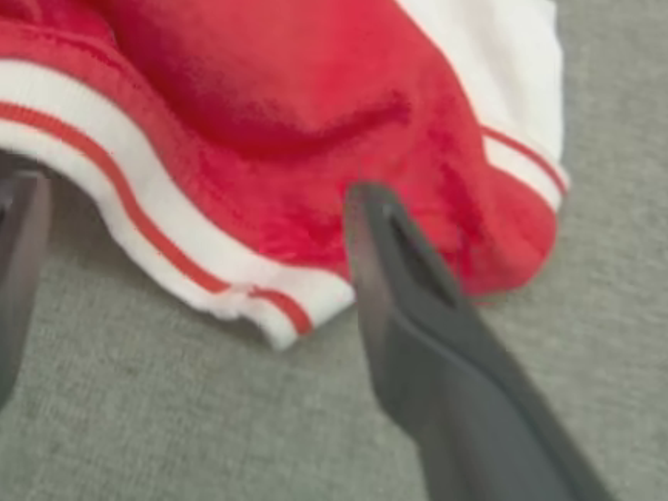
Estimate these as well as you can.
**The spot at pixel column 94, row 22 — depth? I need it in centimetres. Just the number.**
12.0

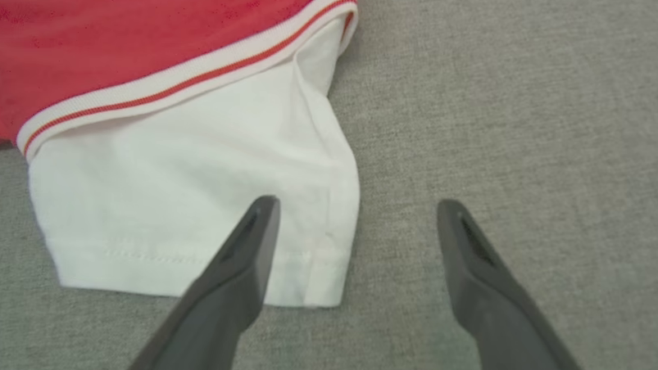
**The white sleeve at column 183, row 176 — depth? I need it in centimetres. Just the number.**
15.5

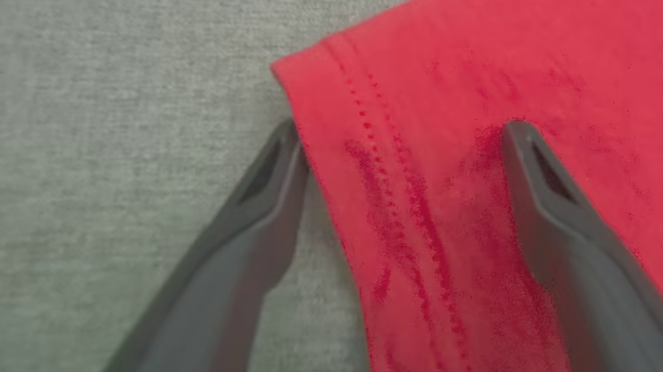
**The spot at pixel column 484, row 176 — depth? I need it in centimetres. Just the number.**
11.0

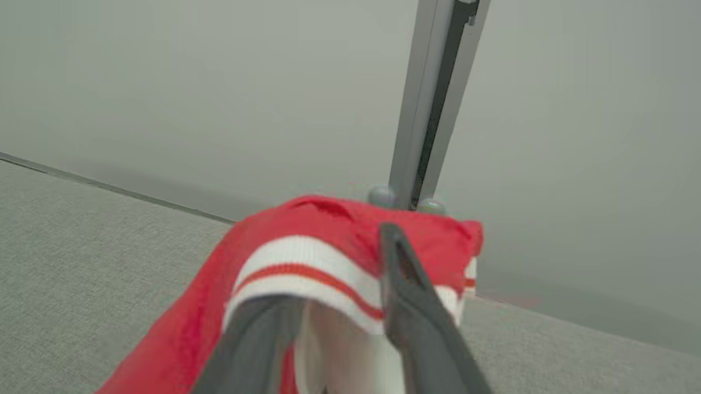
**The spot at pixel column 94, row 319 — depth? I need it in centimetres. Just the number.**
22.2

